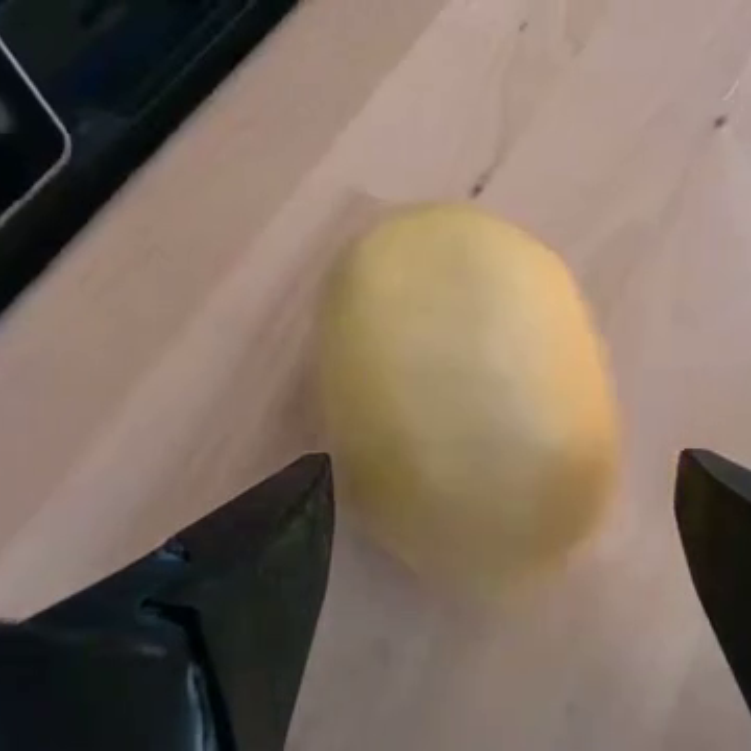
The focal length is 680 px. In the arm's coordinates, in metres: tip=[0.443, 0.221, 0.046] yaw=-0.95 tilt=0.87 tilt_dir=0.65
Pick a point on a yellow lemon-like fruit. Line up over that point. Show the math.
Yellow lemon-like fruit: at (514, 501)
Where the gripper would land: (502, 490)
Gap right in the picture ≈ 0.001 m
Gap up in the picture ≈ -0.003 m
Picture right, in the arm's axes = (cos(yaw), sin(yaw)) = (cos(-0.95), sin(-0.95)) = (0.582, -0.813)
Picture up, in the arm's axes = (-sin(yaw), cos(yaw)) = (0.813, 0.582)
Move = gap right × picture right + gap up × picture up = 0.001 × (0.582, -0.813) + (-0.003) × (0.813, 0.582) = (-0.002, -0.003) m
New position = tip + move = (0.443, 0.221) + (-0.002, -0.003) = (0.441, 0.218) m
Length of the move = √((-0.002)² + (-0.003)²) = 0.004 m
Lined up to begin with (within 0.02 m)? 0.004 < 0.02, so yes
